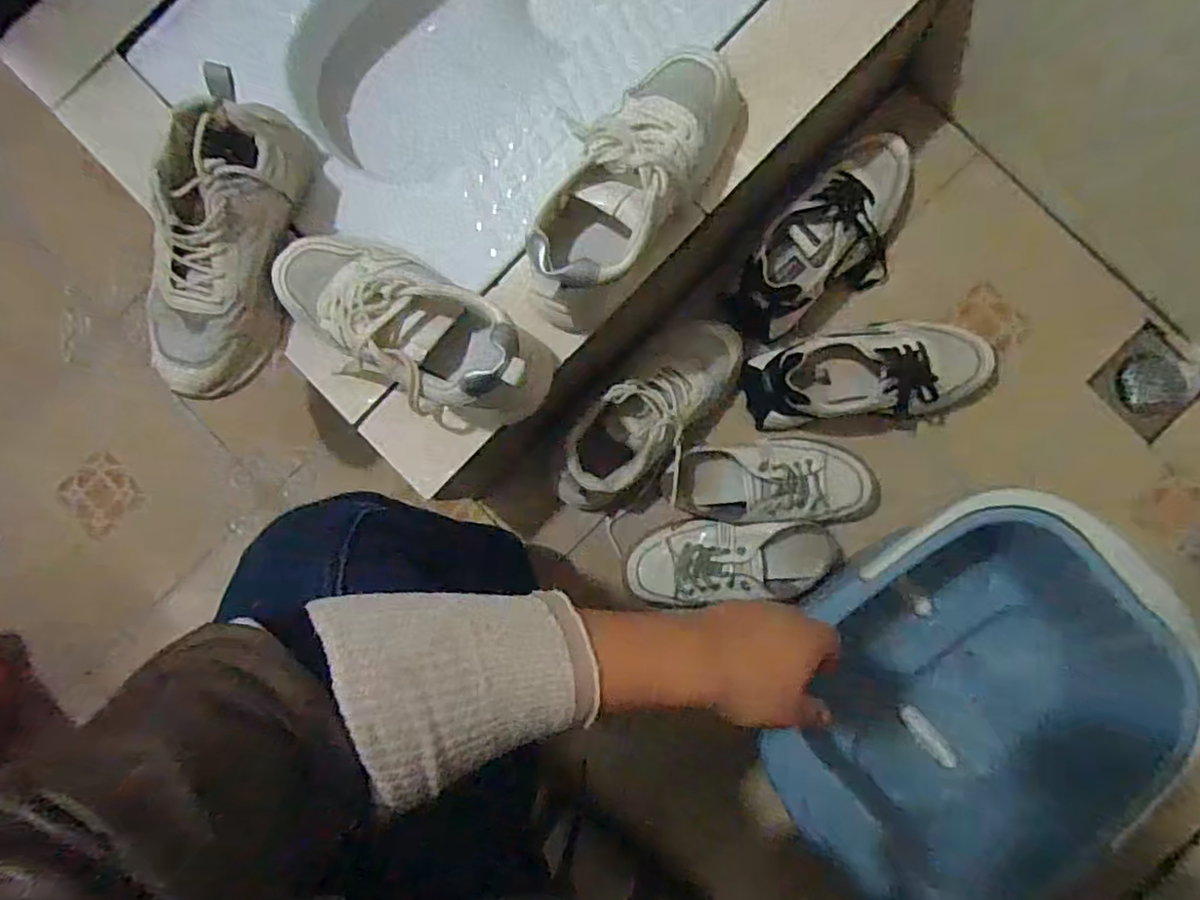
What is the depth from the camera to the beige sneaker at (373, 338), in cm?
55.5
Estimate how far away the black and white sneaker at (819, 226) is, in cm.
73.4
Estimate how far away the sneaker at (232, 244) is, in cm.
56.0
